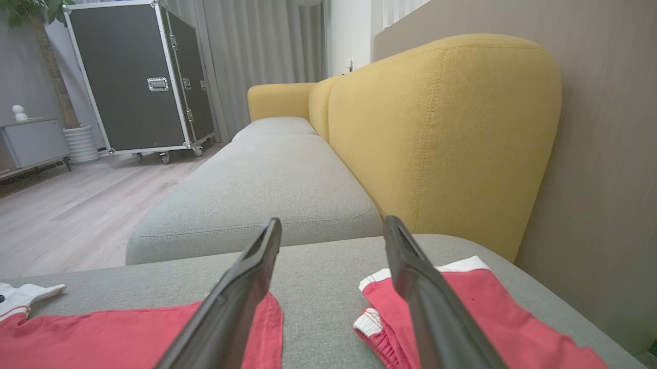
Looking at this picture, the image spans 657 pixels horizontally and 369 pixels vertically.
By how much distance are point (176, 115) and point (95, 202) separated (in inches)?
40.81

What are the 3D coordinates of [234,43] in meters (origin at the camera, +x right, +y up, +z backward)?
(-1.139, 1.956, -3.018)

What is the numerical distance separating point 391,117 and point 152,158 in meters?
2.90

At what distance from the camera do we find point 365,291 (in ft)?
0.78

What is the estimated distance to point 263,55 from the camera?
3.11 m

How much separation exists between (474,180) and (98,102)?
112.08 inches

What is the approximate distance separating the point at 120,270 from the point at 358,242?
33.8 centimetres

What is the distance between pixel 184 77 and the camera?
7.559ft

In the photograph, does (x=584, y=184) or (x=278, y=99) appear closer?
(x=584, y=184)

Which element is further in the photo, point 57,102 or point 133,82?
point 57,102

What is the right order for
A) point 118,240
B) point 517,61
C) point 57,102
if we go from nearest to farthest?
1. point 517,61
2. point 118,240
3. point 57,102

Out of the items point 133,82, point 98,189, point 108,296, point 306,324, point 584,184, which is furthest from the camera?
point 133,82

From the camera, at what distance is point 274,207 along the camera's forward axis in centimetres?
55.2

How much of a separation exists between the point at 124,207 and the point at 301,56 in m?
2.71

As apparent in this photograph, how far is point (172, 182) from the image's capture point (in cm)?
187.5

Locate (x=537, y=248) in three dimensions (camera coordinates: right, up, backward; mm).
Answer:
(474, -101, -562)

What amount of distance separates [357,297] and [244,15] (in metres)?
3.69

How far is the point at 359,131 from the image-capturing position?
31.97 inches

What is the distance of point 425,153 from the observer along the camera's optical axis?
18.60 inches

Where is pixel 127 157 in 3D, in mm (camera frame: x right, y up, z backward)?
(-2186, 513, -2683)

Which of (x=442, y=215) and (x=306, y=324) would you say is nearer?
(x=306, y=324)

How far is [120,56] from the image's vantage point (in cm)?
196.3

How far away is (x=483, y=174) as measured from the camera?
481mm
